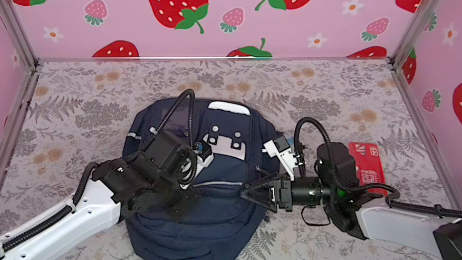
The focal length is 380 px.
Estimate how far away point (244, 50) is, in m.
1.258
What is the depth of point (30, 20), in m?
1.147
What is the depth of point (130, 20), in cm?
117.7
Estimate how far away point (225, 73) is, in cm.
121.8
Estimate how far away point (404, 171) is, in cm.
99.2
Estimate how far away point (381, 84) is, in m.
1.188
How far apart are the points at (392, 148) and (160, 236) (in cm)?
66.6
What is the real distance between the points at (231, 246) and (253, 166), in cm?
19.3
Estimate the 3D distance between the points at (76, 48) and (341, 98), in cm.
84.3
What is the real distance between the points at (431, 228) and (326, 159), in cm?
21.6
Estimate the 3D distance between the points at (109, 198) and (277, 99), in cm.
73.0
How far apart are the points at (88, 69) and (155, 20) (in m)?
0.270
